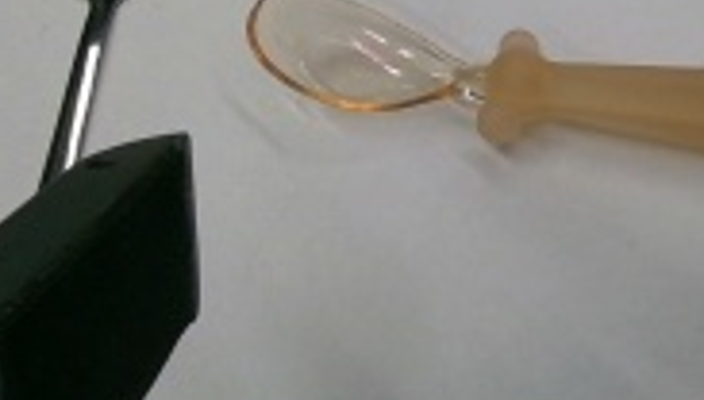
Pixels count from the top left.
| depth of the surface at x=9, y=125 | 19.2 centimeters |
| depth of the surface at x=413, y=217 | 15.9 centimeters |
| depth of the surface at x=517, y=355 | 14.1 centimeters |
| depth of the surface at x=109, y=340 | 7.6 centimeters |
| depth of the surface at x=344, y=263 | 15.7 centimeters |
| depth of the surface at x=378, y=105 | 17.4 centimeters |
